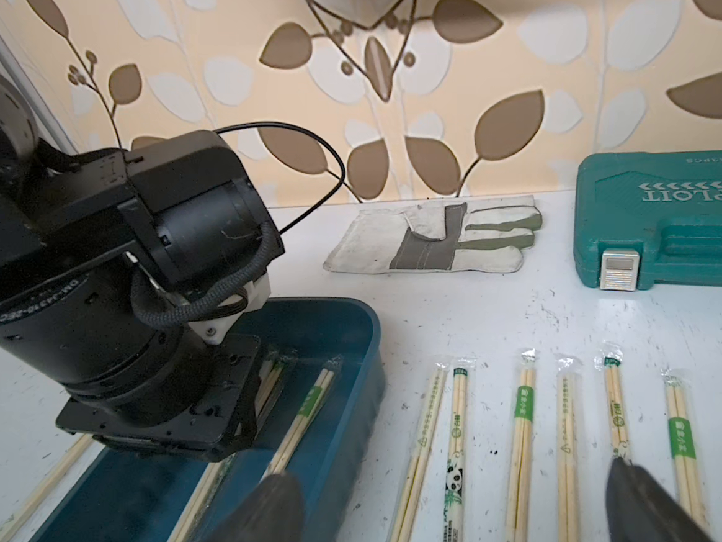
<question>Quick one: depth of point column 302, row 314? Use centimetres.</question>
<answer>38.0</answer>
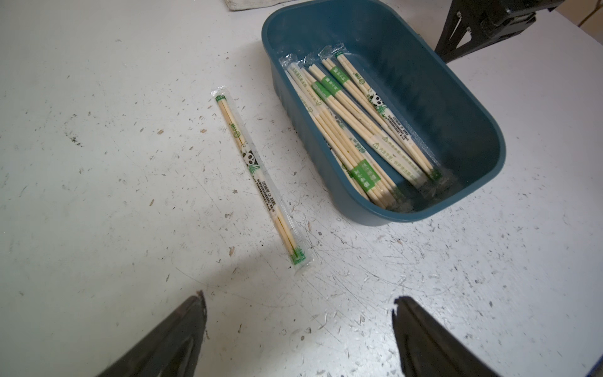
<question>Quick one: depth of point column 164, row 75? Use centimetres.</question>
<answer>26.3</answer>
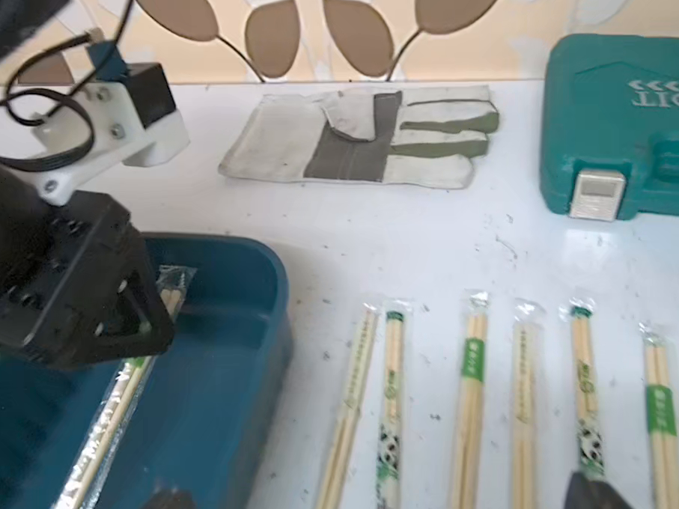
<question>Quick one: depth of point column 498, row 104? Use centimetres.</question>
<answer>49.2</answer>
